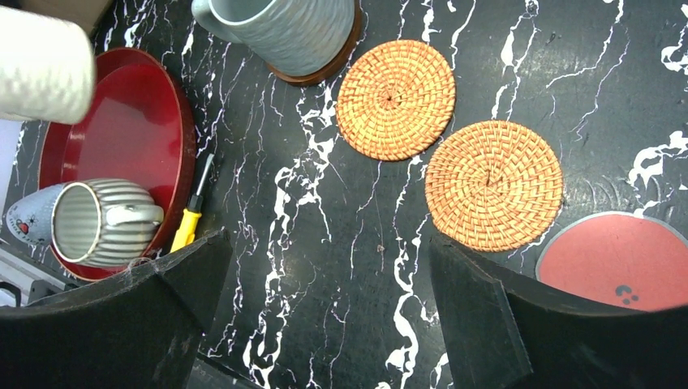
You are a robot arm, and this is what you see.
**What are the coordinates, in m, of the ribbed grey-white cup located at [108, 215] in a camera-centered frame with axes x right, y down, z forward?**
(-0.238, 0.017, 0.352)

